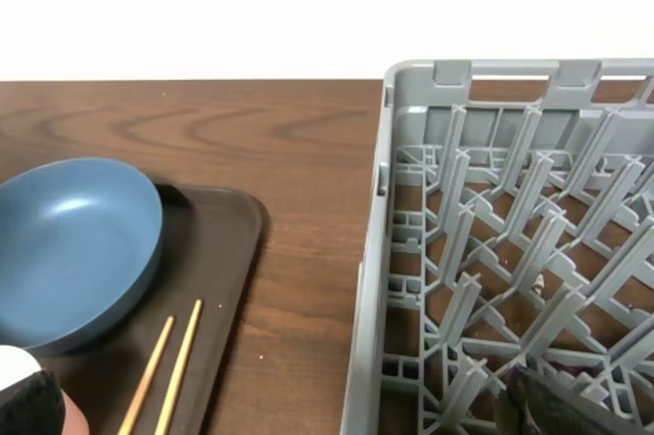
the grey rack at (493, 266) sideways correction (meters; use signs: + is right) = 0.168
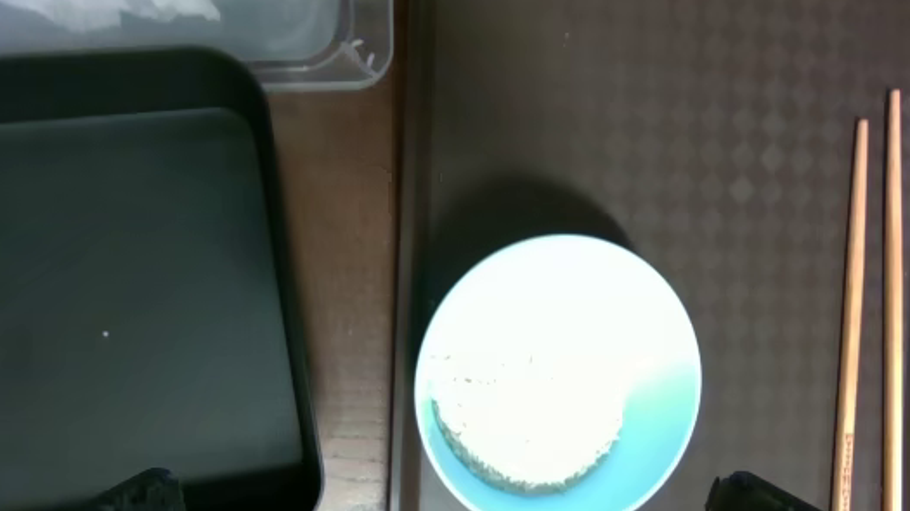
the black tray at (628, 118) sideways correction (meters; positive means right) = 0.090
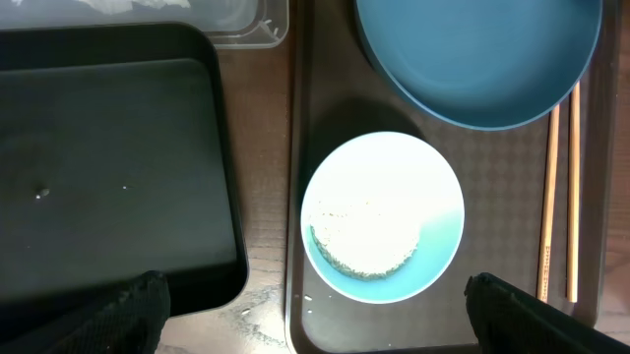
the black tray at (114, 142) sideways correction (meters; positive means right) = -0.147
